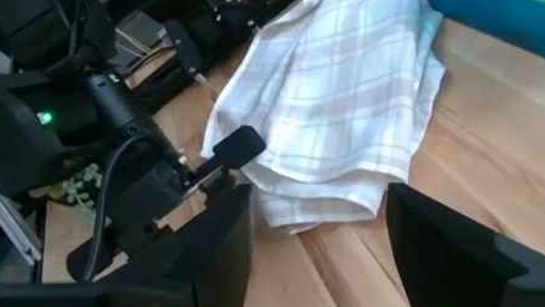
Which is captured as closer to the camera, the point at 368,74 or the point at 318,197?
the point at 318,197

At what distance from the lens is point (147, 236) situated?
0.332m

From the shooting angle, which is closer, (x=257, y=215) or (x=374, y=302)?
(x=374, y=302)

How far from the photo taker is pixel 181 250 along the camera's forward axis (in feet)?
0.229

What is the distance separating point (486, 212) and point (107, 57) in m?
0.319

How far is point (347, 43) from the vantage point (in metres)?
0.418

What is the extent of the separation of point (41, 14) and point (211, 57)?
292 mm

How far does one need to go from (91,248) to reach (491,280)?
0.298m

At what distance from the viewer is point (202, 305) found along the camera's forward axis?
0.065m

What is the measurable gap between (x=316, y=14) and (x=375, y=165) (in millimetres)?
240

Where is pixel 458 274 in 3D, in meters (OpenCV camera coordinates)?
(0.033, 0.021, 0.070)

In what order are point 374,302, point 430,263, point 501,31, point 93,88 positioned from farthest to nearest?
1. point 501,31
2. point 93,88
3. point 374,302
4. point 430,263

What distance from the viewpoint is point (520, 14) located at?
11.80 inches

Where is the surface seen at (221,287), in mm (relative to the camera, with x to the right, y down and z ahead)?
(-9, 25, 75)

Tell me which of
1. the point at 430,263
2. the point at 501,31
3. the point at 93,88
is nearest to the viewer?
the point at 430,263

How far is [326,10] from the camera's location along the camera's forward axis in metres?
0.457

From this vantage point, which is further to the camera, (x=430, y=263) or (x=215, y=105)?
(x=215, y=105)

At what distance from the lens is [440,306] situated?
0.254 ft

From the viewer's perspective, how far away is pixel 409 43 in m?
0.364

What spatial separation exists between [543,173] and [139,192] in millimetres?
282

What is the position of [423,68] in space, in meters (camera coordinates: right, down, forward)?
(0.140, -0.079, 0.359)

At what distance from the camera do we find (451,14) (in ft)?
1.272

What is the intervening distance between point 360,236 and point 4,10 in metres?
0.330
